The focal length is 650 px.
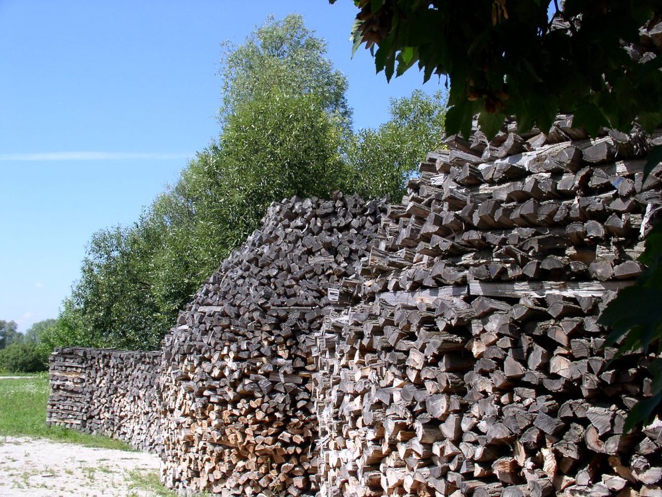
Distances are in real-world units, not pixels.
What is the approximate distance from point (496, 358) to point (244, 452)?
4735mm

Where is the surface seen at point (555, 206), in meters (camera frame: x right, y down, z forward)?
(1.30, -0.24, 3.76)

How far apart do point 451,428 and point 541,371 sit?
708 millimetres

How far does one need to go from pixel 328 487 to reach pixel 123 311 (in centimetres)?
1780

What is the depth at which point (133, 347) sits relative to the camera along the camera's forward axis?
21.4 m

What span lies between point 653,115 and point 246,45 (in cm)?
2228

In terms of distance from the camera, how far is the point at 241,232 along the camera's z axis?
14.2m

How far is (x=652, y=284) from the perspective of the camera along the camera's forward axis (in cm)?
156

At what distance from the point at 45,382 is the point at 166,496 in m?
23.5

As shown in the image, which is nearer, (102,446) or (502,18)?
(502,18)

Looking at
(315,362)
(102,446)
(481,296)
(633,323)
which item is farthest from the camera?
(102,446)

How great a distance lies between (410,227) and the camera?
4.94 metres

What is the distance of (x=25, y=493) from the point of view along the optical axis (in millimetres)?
8451

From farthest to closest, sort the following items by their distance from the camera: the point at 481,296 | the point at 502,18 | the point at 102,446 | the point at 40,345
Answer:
the point at 40,345, the point at 102,446, the point at 481,296, the point at 502,18

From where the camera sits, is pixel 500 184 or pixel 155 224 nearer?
pixel 500 184

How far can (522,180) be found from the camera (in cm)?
408

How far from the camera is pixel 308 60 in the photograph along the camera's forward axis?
74.9 ft

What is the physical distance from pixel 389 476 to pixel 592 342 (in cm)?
190

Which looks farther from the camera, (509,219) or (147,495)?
(147,495)

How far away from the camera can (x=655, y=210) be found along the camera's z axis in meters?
3.23

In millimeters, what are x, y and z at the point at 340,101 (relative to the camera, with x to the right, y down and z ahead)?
(358, -5293, 23328)

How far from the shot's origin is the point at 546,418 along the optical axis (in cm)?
343

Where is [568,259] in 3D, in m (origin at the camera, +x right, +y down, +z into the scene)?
(1.33, 0.06, 3.64)
